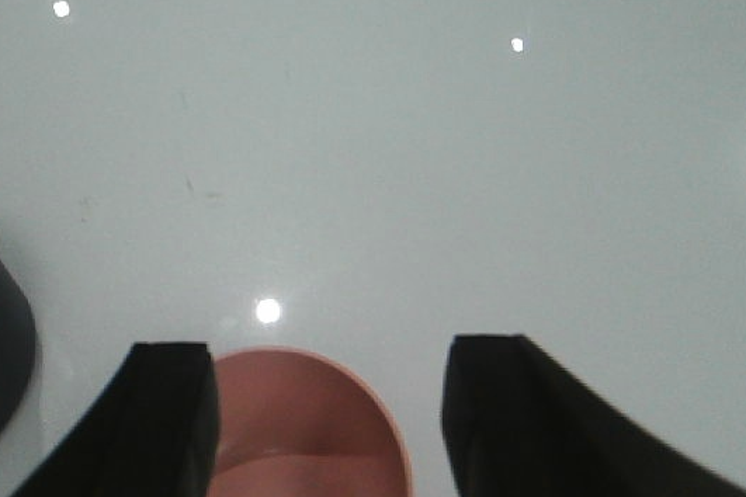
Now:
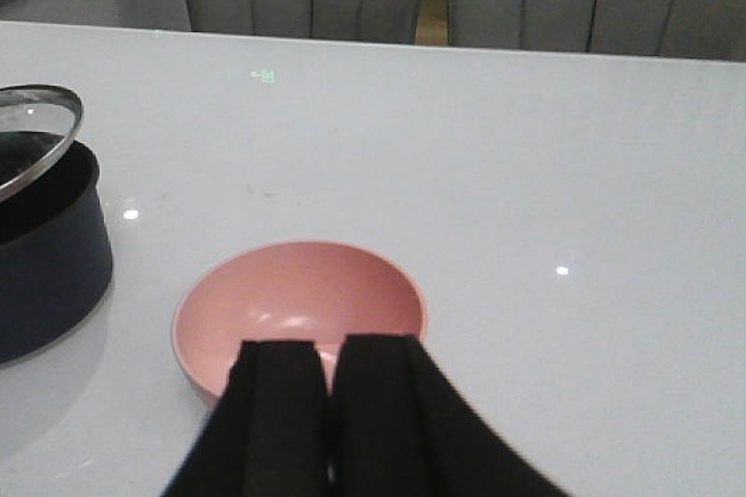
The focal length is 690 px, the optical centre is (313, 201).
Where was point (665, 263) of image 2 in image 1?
[662, 299]
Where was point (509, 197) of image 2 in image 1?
[488, 194]
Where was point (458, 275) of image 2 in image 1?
[434, 330]
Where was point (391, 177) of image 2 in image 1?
[351, 164]
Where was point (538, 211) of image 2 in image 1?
[522, 217]
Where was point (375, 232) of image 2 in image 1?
[337, 260]
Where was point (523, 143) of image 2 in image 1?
[503, 100]
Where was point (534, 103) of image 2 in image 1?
[516, 27]
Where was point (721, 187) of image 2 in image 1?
[727, 170]
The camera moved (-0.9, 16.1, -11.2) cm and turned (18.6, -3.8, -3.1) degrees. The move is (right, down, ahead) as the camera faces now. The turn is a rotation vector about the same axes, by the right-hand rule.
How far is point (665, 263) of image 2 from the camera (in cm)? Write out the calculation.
Match in image 1: (662, 299)
Lens distortion: small
With the camera's turn undone = (662, 299) rotated by (-18.6, 3.8, 3.1) degrees = (754, 582)
Disparity in y = 582 - 263 = 319 px
Pixels from centre = 582 - 201 = 381 px
Depth = (focal length * move down - pixels from centre * move ahead) / disparity = (690 * 16.1 - 381 * (-11.2)) / 319 = (11109 - (-4267.2)) / 319 = 15376.2 / 319 = 48.2 cm
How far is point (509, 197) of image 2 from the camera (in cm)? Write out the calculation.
Match in image 1: (488, 194)
Lens distortion: small
With the camera's turn undone = (488, 194) rotated by (-18.6, 3.8, 3.1) degrees = (543, 440)
Disparity in y = 440 - 197 = 243 px
Pixels from centre = 440 - 201 = 239 px
Depth = (focal length * move down - pixels from centre * move ahead) / disparity = (690 * 16.1 - 239 * (-11.2)) / 243 = (11109 - (-2676.8)) / 243 = 13785.8 / 243 = 56.7 cm
